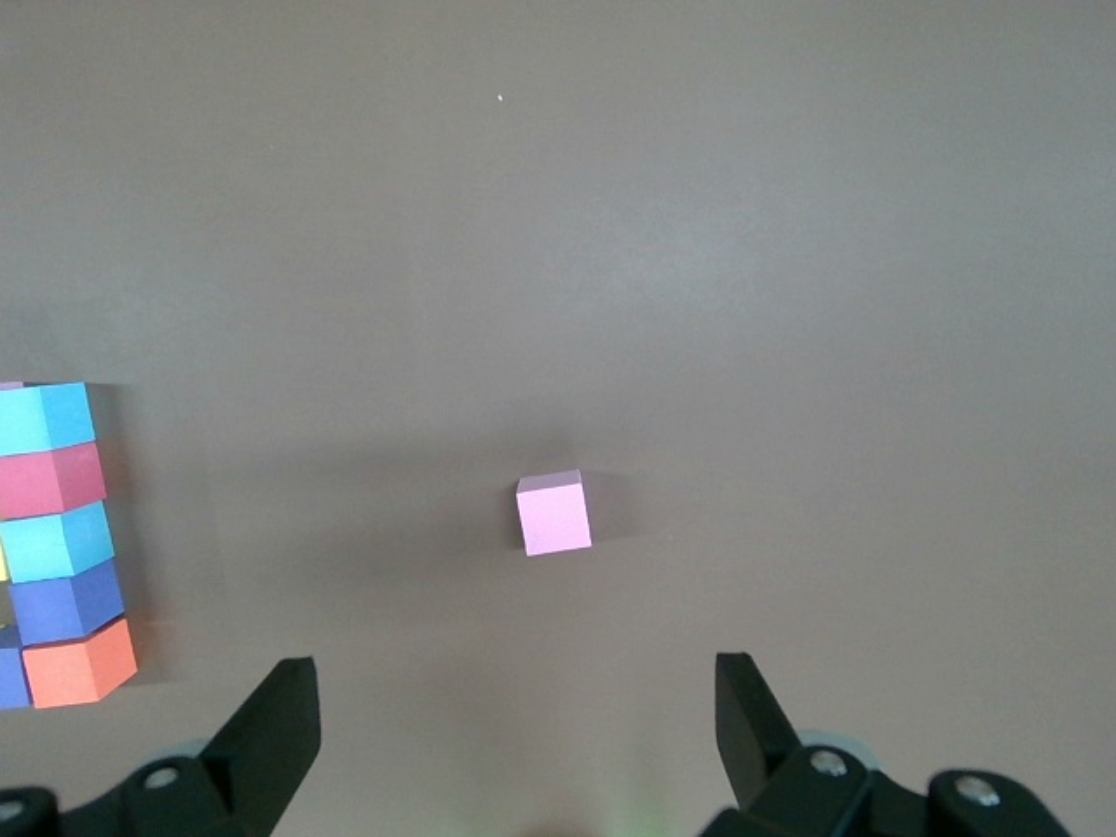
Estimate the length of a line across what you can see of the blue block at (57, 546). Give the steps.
True size ≈ 5.9 cm
Endpoints: (51, 515), (64, 577)
Size in the image = √((64 - 51)² + (577 - 515)²) = 63 px
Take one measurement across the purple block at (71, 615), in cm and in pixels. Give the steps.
True size ≈ 5.7 cm
Endpoints: (62, 579), (76, 636)
Size in the image = √((76 - 62)² + (636 - 579)²) = 59 px
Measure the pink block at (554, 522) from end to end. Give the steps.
True size ≈ 6.9 cm
Endpoints: (546, 475), (559, 549)
Size in the image = √((559 - 546)² + (549 - 475)²) = 75 px
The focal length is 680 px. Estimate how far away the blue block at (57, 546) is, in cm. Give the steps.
Distance = focal length × true size / size in the image = 680 × 5.9 / 63 = 63.7 cm
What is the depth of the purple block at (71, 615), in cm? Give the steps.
Distance = focal length × true size / size in the image = 680 × 5.7 / 59 = 65.7 cm
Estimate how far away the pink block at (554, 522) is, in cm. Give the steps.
Distance = focal length × true size / size in the image = 680 × 6.9 / 75 = 62.6 cm
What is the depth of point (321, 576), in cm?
68.7
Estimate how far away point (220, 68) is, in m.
0.622
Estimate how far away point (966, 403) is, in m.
0.651
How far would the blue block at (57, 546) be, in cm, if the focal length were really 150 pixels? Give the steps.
Distance = focal length × true size / size in the image = 150 × 5.9 / 63 = 14.0 cm
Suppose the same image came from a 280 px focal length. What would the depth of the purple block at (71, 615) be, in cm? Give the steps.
Distance = focal length × true size / size in the image = 280 × 5.7 / 59 = 27.1 cm
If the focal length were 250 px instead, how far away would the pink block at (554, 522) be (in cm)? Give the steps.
Distance = focal length × true size / size in the image = 250 × 6.9 / 75 = 23.0 cm
